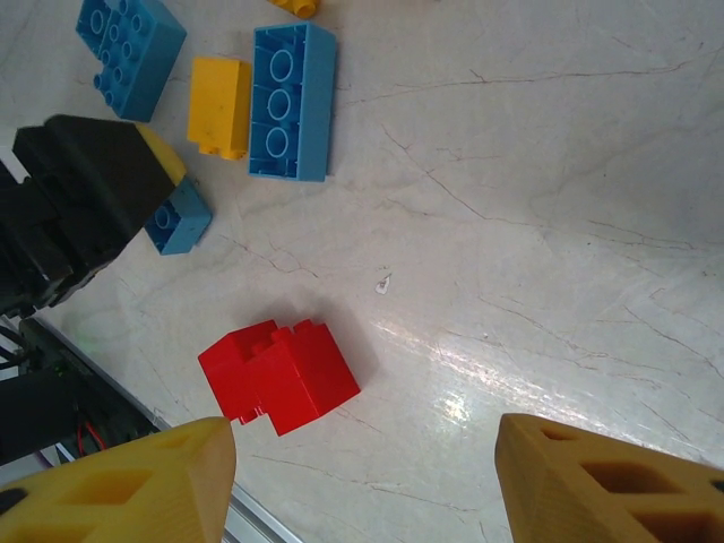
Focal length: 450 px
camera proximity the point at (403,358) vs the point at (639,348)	The point at (639,348).
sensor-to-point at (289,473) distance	0.253m.
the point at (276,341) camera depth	0.205m.
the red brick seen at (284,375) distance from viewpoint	0.200m.
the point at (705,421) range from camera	0.142m.
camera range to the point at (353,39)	0.194m.
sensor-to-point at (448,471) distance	0.196m.
